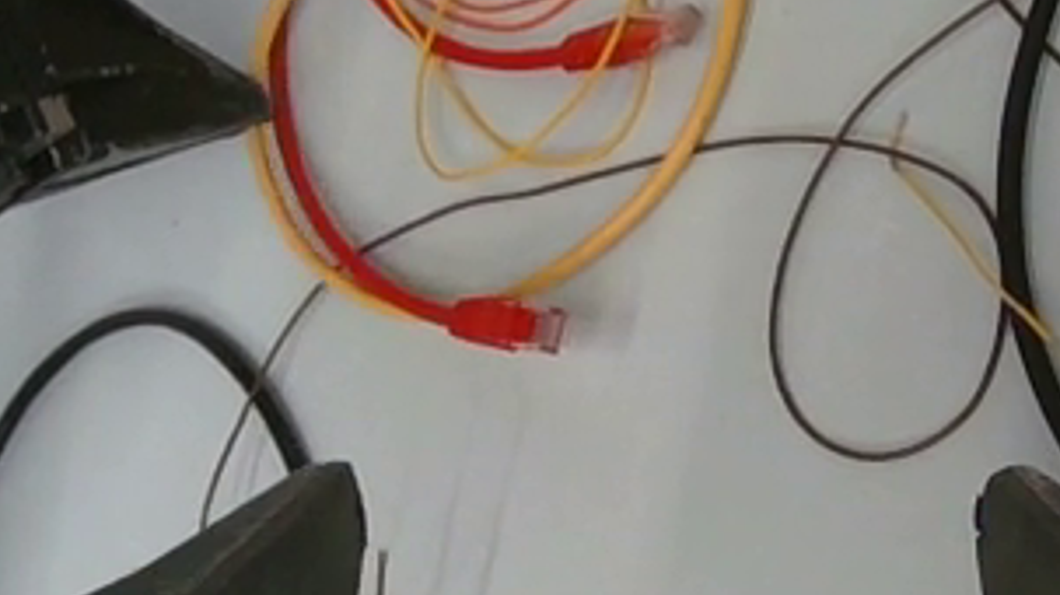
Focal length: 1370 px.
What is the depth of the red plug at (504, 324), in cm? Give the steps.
Physical size ≈ 3.1 cm
Opposite edges: (450, 314), (560, 336)
Size in the image = sqrt((560 - 450)^2 + (336 - 314)^2) = 112 px
Depth = focal length * physical size / size in the image = 1370 * 3.1 / 112 = 37.9 cm
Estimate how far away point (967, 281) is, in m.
0.33
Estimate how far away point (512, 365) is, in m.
0.39
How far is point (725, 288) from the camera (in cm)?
35.7
